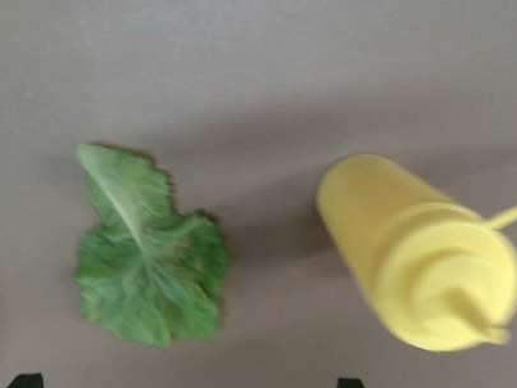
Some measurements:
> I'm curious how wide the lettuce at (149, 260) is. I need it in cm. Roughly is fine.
Approximately 11 cm.
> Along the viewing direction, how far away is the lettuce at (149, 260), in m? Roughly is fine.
That's 0.37 m.
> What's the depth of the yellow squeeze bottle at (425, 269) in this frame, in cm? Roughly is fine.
The depth is 20 cm.
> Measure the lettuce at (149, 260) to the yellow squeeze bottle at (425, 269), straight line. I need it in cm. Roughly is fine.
About 21 cm.
